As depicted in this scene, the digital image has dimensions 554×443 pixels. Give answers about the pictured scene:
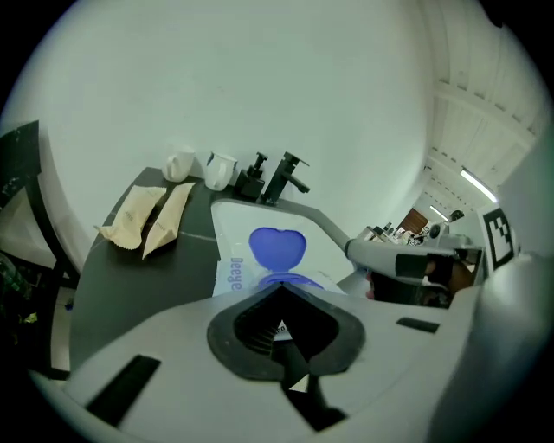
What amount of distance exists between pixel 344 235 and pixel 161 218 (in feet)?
2.031

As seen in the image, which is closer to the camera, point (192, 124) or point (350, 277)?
point (192, 124)

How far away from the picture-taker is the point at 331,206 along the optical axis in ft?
2.340

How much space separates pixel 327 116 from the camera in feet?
1.199

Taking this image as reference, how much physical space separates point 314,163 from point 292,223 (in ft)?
0.828

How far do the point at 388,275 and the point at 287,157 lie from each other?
379 millimetres

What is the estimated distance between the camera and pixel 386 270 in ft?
0.281

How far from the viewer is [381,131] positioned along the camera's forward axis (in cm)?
49.7

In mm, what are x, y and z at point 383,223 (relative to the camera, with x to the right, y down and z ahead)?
(1507, 34, 1570)

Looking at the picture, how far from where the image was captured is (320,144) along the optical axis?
43.1 centimetres

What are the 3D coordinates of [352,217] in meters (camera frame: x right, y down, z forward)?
(0.597, -0.029, 0.953)

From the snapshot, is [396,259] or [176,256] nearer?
[396,259]

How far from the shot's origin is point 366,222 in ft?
4.027

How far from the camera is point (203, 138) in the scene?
271mm

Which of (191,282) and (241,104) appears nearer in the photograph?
(191,282)

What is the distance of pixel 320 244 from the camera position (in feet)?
1.361

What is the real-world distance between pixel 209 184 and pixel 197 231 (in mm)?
164

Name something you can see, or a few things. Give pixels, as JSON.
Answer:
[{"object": "lid", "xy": [278, 247]}]
